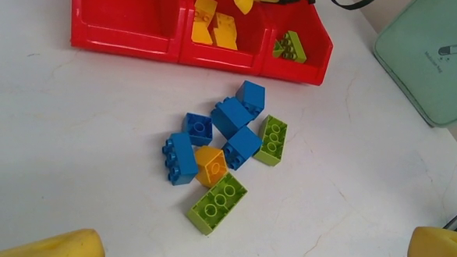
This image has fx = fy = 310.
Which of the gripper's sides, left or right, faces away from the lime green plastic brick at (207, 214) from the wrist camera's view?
right
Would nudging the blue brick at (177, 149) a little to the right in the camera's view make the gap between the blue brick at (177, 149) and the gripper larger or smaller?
smaller
